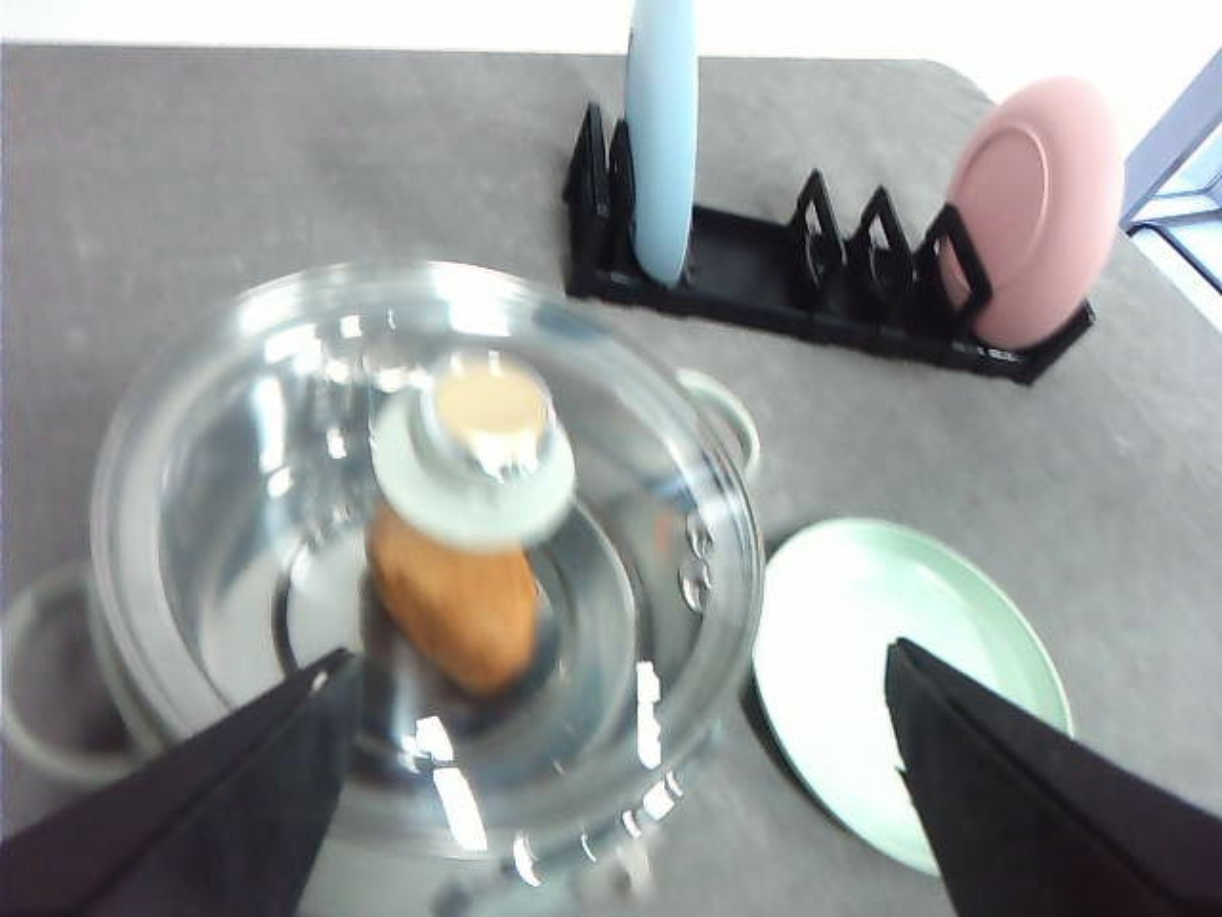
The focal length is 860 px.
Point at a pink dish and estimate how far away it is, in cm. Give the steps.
Location: (1035, 211)
Endpoints: (1019, 91), (1063, 326)
Span in the image = √((1063 − 1019)² + (326 − 91)²) = 239 px
True span ≈ 17.5 cm
Distance from the camera = focal length × true span / span in the image = 860 × 17.5 / 239 = 63.0 cm
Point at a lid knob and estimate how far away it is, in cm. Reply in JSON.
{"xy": [470, 457], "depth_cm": 27.9}
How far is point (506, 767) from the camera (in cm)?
37.8
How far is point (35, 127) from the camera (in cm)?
56.4
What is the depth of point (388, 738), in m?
0.374
